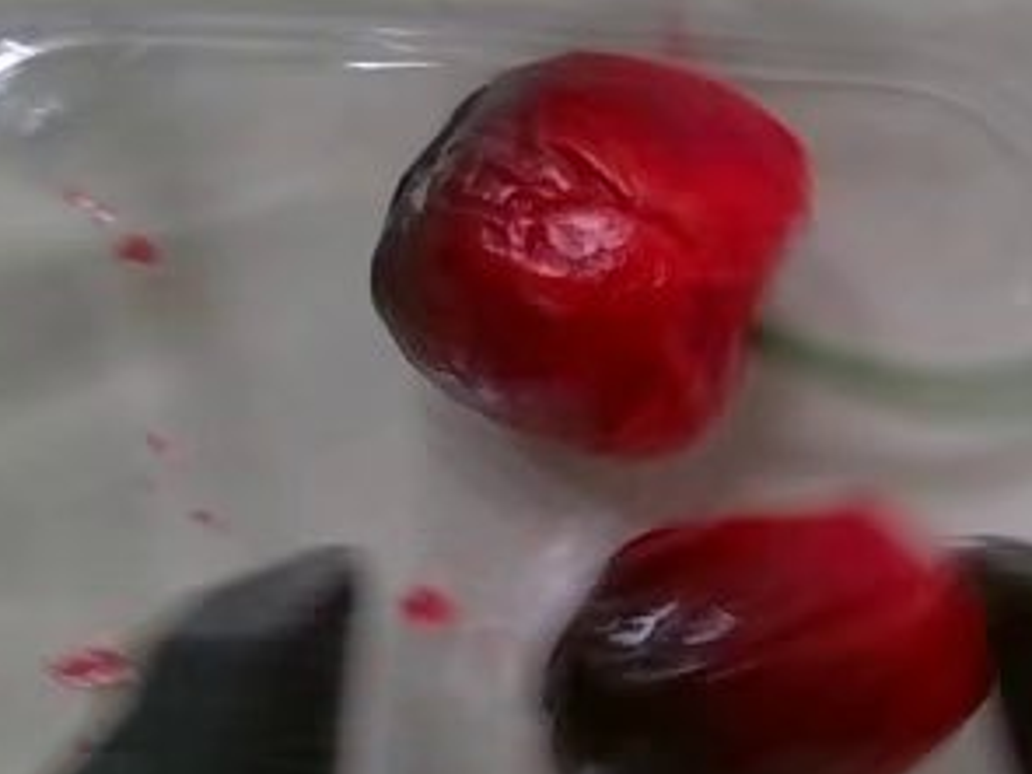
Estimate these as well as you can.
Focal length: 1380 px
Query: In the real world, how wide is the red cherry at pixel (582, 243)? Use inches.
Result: Around 1.1 inches across.
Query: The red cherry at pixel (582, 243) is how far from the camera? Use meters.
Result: The camera is 0.098 meters from the red cherry at pixel (582, 243).
